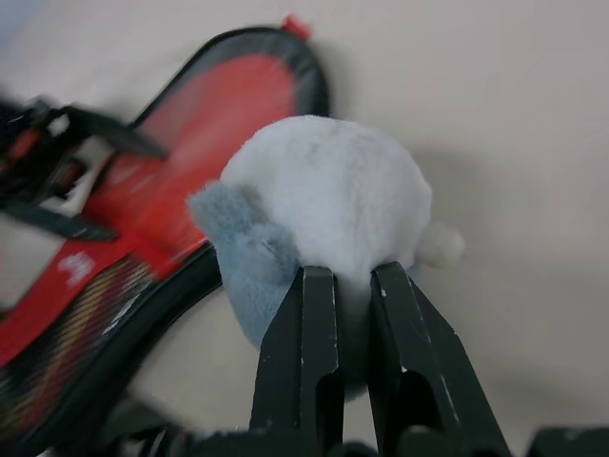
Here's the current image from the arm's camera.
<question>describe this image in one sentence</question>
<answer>A black gripper holds a fluffy white and grey-blue plush item over a pale surface, with a blurry red and black item and another dark gripper-like tool to the left.</answer>
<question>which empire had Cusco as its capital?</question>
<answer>The Inca Empire</answer>
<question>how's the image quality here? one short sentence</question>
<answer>It's soft and blurry, especially on the left, with dim, even lighting.</answer>
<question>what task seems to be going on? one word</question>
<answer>Grasping</answer>
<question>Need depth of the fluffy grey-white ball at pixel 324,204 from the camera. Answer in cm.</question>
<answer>about 8.7 cm</answer>
